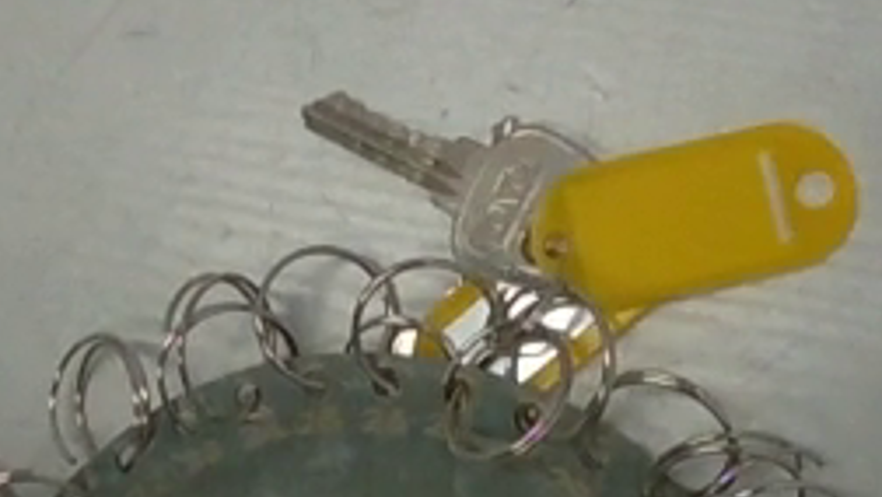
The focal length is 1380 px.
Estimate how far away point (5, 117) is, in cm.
23.0
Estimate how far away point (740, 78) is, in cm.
20.0
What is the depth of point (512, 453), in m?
0.20
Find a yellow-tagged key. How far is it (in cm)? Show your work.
Position in the image: (754, 204)
Opposite edges: (534, 252), (856, 183)
Apparent span = sqrt((856 - 534)^2 + (252 - 183)^2) = 329 px
Real span ≈ 4.7 cm
Depth = focal length * real span / apparent span = 1380 * 4.7 / 329 = 19.7 cm
